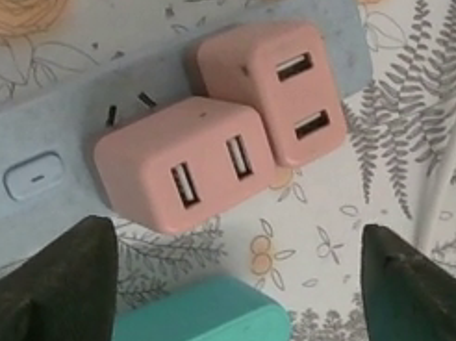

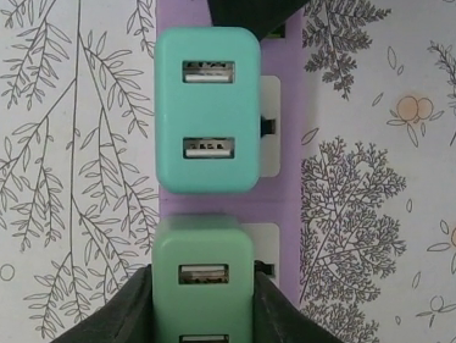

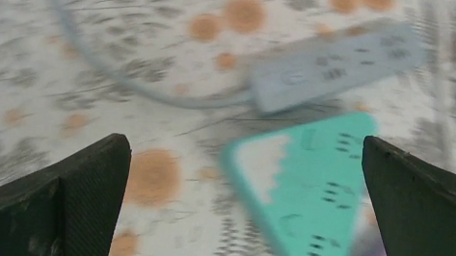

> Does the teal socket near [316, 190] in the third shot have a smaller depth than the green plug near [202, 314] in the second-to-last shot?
no
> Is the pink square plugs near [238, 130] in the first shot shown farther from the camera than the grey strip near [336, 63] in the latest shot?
no
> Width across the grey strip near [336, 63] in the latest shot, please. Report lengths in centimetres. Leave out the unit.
4.6
